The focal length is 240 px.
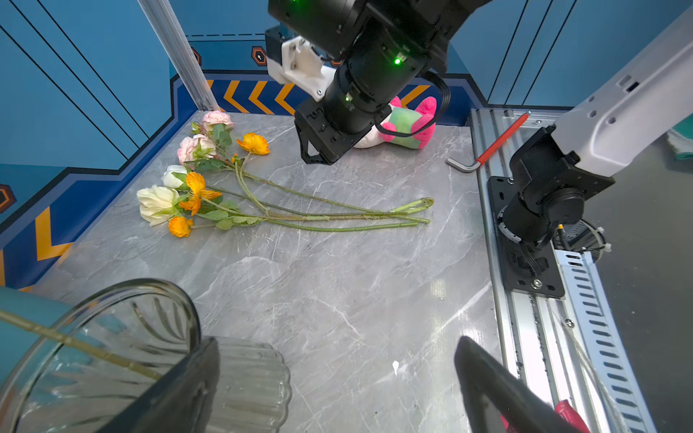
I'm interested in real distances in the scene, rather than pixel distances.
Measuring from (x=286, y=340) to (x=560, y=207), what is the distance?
361 mm

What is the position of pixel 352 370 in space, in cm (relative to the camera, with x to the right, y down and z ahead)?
(1.8, 18.1, 29.6)

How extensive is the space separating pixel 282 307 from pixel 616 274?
0.466m

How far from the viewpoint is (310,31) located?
0.181 metres

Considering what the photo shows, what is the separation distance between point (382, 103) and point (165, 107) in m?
0.652

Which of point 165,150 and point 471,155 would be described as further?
point 165,150

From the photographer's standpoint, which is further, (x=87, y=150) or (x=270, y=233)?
(x=87, y=150)

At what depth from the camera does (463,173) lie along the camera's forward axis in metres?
0.460

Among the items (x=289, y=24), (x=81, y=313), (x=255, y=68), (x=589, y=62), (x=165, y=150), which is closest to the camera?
(x=81, y=313)

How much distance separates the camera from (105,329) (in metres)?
0.148

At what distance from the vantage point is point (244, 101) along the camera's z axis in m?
0.708

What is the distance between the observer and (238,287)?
370 millimetres

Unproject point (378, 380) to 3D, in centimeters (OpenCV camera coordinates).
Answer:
(4.9, 18.8, 28.8)

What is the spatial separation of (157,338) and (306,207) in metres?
0.306

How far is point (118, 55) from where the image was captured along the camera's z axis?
0.512 m

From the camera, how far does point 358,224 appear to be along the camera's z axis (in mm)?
415

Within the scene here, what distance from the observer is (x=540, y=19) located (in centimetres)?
43.1

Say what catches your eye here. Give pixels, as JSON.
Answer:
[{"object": "glass vase", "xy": [112, 329]}]
